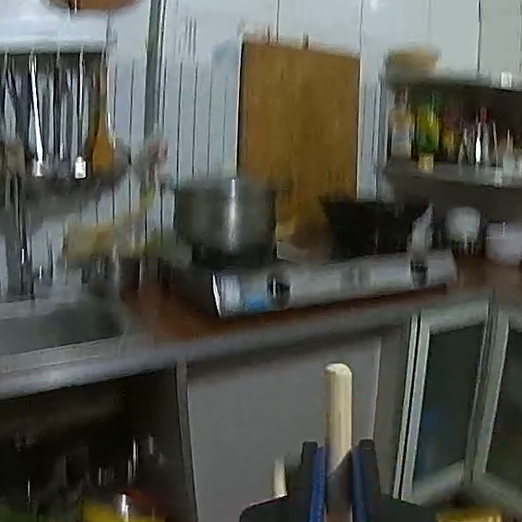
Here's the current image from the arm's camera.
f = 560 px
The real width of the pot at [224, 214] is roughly 0.8 ft.
